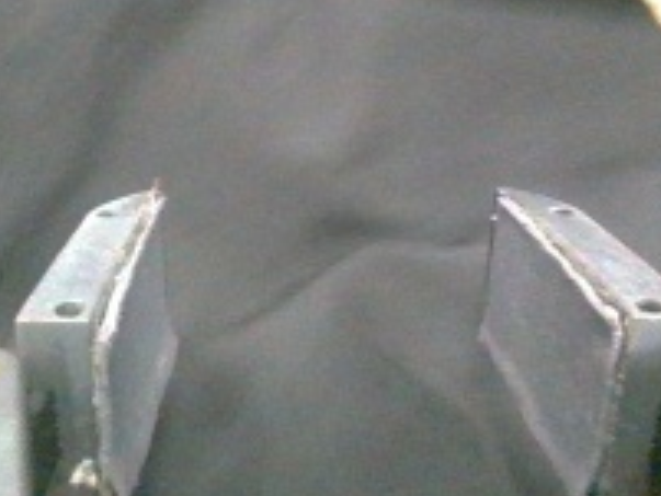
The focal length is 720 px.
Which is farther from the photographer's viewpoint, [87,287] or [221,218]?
[221,218]

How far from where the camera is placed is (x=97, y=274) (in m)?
0.074

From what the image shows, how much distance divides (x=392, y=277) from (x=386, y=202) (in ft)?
0.071

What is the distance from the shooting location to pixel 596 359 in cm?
7.4

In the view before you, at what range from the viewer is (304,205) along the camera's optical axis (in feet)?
0.535

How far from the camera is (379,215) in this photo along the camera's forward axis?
0.166 metres

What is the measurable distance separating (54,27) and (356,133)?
77 millimetres

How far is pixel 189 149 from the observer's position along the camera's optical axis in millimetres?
164

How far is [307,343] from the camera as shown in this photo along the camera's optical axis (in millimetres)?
138

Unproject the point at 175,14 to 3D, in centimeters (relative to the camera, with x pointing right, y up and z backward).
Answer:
(-3.9, 5.9, -17.5)

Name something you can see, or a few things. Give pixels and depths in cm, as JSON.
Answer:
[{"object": "cloth", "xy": [304, 87], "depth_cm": 17.6}]

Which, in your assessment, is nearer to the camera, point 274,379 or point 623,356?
point 623,356

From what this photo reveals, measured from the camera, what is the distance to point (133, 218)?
3.46 inches

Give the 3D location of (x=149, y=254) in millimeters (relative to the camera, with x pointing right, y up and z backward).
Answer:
(-22, -1, -84)

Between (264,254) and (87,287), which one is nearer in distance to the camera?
(87,287)

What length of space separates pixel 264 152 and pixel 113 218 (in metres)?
0.081

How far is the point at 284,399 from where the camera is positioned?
128mm

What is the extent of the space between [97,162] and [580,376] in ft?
0.383
